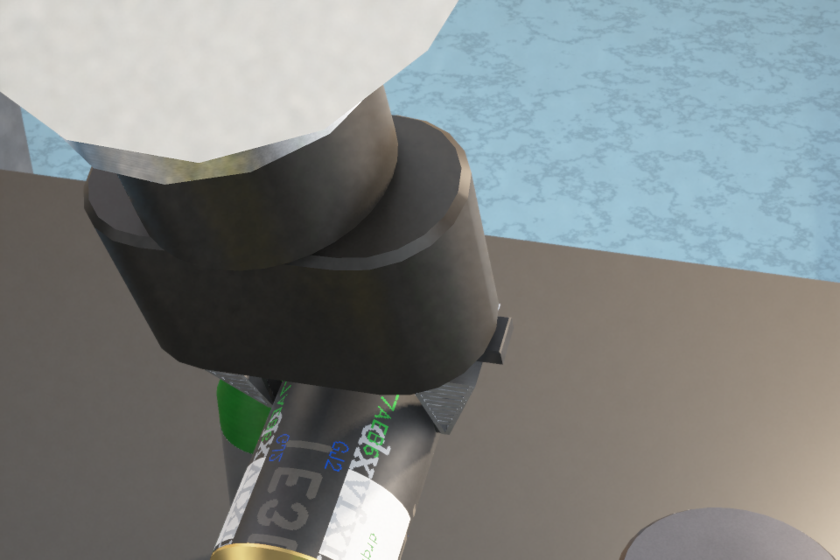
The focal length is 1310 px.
additional distance point (212,414) beyond point (268,94):
0.456 m.
spatial distance point (212,414) to point (703,536):
0.321 m.
lens-to-point (479,245) distance:
0.334 m.
point (285,150) vs point (751,531) farther:
Point (751,531).
point (620,143) or point (703,536) nearer camera:
Point (703,536).
3D distance between point (751,531) and point (479,245):
0.173 m.
